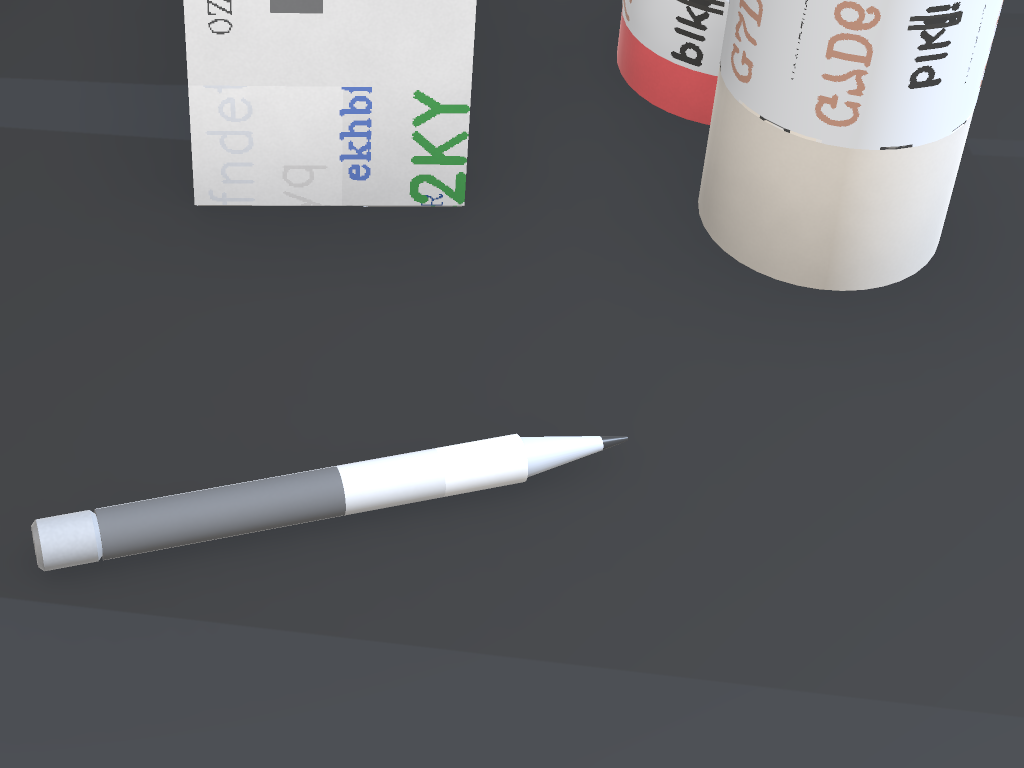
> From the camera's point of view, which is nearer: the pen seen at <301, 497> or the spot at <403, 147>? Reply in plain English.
The pen seen at <301, 497> is in front.
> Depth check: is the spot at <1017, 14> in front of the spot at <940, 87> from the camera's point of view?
no
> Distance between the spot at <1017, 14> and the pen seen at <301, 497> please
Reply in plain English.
roughly 29.2 centimeters
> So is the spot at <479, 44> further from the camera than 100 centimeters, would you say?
no
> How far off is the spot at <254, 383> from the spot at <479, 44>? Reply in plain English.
Best guess: 15.3 centimeters.
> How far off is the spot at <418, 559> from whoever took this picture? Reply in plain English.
That's 37.4 centimeters.
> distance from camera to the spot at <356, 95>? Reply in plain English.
I'd estimate 44.0 centimeters.
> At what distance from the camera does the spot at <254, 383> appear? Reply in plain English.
The camera is 41.0 centimeters from the spot at <254, 383>.
